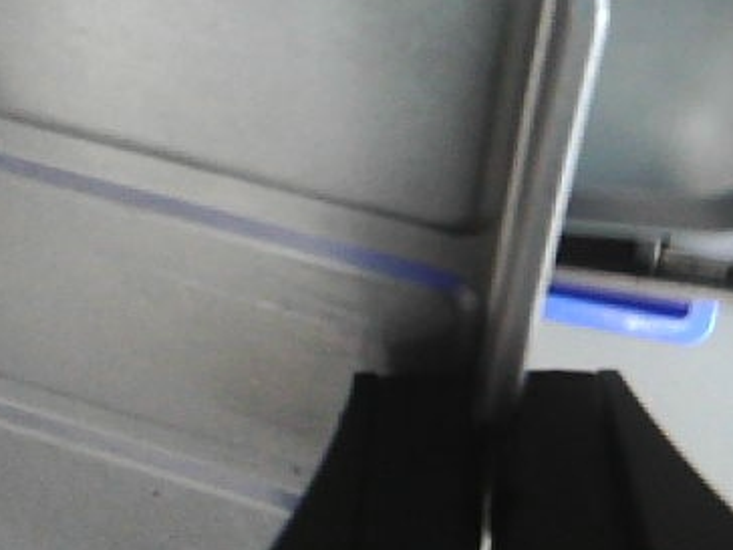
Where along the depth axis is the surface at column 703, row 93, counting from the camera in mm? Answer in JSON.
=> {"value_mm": 277}
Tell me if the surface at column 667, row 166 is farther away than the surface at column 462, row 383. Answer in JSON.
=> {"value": true}
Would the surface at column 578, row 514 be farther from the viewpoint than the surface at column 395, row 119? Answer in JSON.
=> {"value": false}
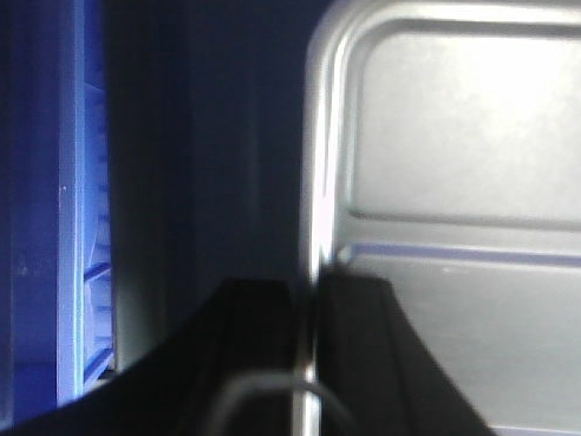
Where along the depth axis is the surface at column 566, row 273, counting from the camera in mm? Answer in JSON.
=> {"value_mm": 118}
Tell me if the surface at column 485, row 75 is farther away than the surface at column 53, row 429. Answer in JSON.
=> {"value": true}
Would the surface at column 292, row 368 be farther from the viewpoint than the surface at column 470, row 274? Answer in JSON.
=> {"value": false}
